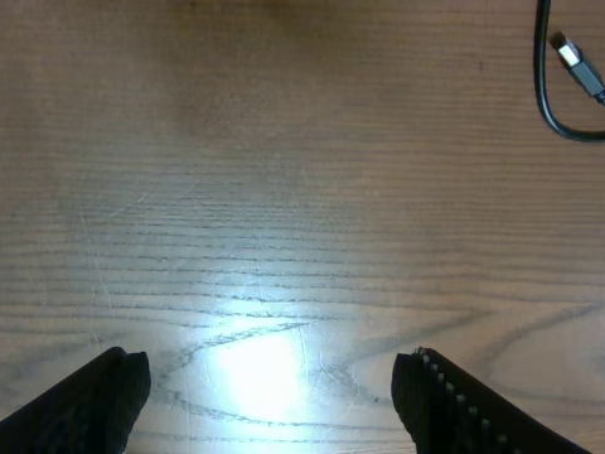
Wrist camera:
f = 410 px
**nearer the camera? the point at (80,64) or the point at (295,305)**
point at (80,64)

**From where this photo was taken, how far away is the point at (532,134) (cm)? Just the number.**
24

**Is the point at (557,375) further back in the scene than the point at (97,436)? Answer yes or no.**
yes

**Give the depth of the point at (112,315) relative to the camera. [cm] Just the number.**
22

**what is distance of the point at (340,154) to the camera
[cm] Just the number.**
22

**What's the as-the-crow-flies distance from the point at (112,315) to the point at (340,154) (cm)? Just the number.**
15

